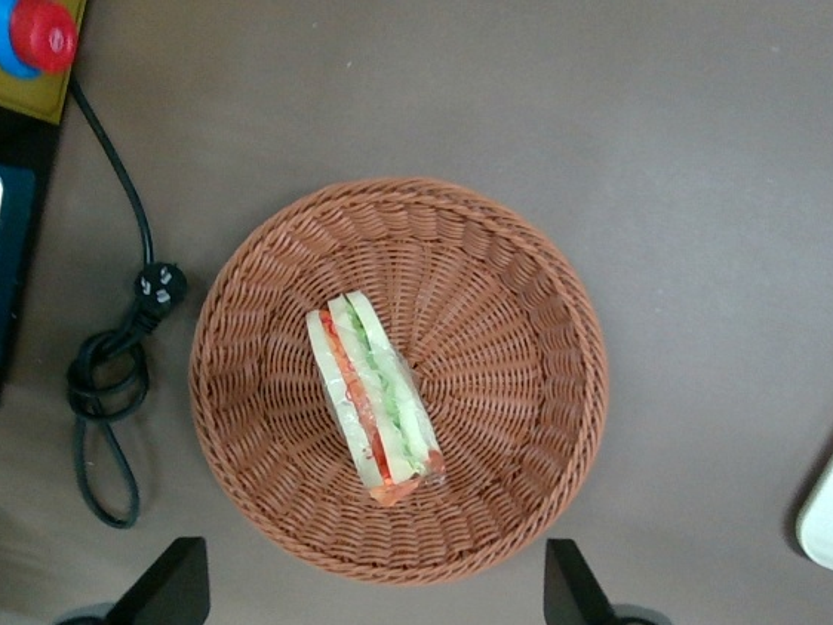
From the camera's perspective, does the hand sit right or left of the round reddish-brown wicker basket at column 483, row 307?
Left.
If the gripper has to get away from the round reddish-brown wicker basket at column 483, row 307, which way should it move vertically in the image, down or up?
Down.
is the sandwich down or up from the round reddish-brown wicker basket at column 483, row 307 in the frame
Down.
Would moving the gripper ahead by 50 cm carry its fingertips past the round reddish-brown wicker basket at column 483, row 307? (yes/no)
Yes.
